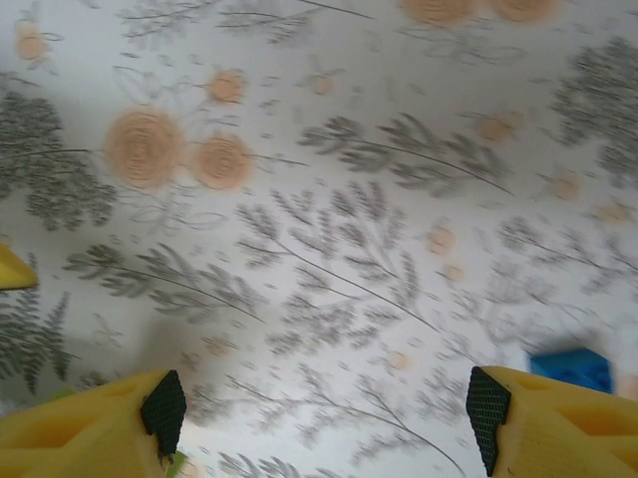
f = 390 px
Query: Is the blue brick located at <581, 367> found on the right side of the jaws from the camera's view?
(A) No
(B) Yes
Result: (B) Yes
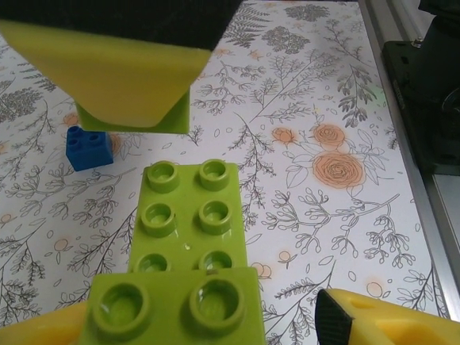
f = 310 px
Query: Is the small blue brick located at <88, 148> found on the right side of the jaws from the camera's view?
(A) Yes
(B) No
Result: (B) No
